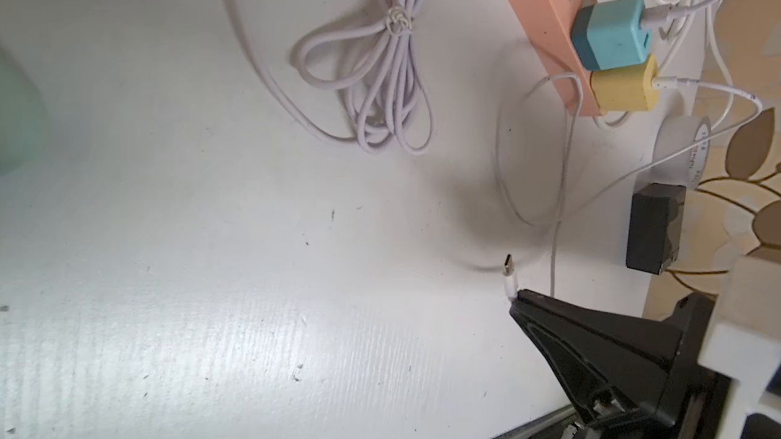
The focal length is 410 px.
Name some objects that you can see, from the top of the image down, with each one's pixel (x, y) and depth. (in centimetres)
- yellow plug adapter: [630, 88]; 32.4 cm
- white round object: [675, 133]; 55.2 cm
- black box: [655, 225]; 53.4 cm

